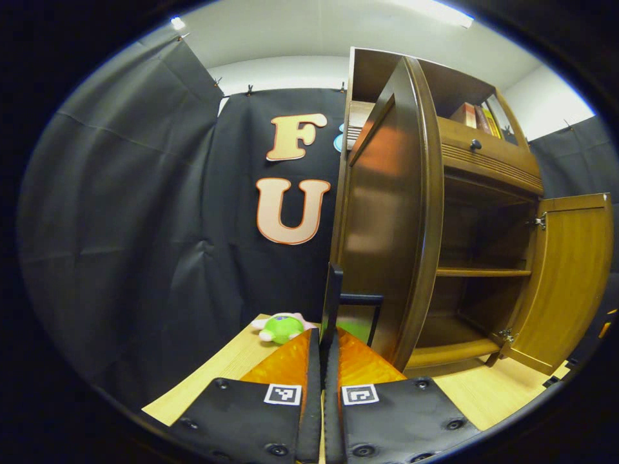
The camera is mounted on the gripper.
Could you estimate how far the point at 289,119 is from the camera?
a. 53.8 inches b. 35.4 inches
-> b
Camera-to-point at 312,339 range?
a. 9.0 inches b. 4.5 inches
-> b
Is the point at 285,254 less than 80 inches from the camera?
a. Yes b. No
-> a
